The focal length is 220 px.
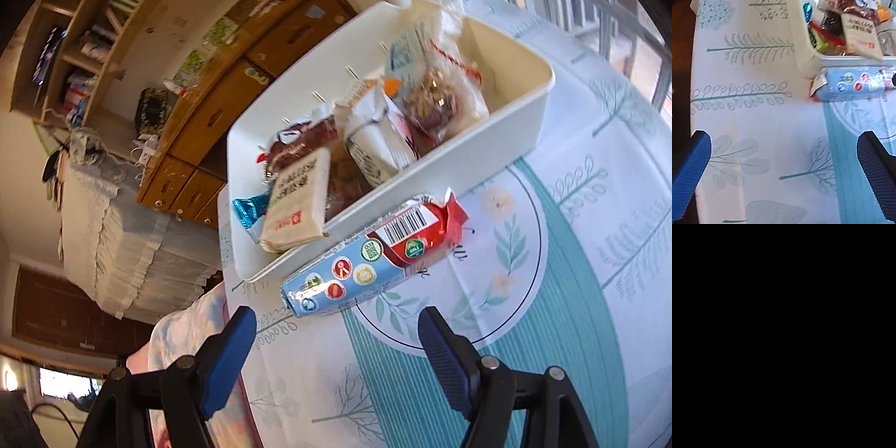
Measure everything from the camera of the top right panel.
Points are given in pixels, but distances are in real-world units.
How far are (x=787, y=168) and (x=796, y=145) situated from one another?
0.120 feet

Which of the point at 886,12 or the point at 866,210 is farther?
the point at 886,12

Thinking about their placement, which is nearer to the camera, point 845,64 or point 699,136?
point 699,136

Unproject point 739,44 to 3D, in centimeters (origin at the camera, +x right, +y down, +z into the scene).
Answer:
(-7.4, -11.1, 34.7)

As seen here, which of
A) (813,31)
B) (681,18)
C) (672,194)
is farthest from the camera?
(681,18)

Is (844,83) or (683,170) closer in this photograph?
(683,170)

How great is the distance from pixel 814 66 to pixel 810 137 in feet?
0.350

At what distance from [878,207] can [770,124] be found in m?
0.229

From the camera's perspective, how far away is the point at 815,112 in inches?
13.48

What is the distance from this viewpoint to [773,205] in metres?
0.290

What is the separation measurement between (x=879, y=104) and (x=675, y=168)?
363mm

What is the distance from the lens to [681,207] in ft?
0.271

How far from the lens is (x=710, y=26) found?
1.134 ft

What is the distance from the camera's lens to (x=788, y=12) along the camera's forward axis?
37.8 cm

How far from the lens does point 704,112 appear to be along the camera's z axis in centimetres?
30.7

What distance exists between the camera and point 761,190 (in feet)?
0.963

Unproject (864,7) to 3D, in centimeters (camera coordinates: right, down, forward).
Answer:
(13.4, -16.7, 31.1)

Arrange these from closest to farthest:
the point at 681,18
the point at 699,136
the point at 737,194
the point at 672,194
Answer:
1. the point at 672,194
2. the point at 699,136
3. the point at 737,194
4. the point at 681,18

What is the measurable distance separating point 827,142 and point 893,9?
0.307m

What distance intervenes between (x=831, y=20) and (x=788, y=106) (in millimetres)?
155

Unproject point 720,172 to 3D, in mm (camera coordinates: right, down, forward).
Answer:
(-87, 86, 289)

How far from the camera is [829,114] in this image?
1.136ft

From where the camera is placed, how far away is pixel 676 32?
1006 millimetres
